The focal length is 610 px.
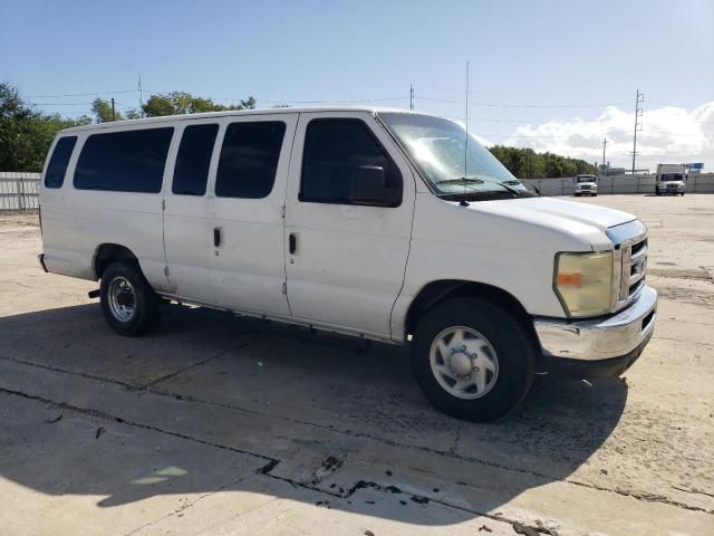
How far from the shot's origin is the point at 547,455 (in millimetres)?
3826

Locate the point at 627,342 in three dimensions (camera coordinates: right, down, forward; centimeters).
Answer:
(175, 48, 393)

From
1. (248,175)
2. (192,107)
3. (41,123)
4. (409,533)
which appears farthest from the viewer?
(192,107)

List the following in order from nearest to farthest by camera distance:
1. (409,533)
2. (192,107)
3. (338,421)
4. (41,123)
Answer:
(409,533), (338,421), (41,123), (192,107)

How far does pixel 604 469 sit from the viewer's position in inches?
143

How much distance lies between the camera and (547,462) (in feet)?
12.2

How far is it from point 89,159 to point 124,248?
108cm

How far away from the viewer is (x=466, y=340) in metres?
4.20

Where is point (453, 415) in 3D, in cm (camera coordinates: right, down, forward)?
(69, 105, 433)

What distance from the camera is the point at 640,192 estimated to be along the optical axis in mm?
66938

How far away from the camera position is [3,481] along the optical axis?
353 cm

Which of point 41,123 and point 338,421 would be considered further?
point 41,123

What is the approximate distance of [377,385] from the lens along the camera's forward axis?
5078 mm

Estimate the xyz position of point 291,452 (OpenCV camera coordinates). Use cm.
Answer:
(-41, 117, 384)

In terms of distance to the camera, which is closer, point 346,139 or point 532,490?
point 532,490

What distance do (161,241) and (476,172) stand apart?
120 inches

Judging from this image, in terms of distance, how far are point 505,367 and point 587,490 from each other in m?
0.91

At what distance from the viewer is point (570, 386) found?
16.4 feet

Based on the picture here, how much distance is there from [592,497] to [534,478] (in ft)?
1.09

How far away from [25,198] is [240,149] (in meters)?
25.8

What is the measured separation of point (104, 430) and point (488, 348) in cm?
270

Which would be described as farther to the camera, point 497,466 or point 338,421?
point 338,421

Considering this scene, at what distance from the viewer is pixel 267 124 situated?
510cm
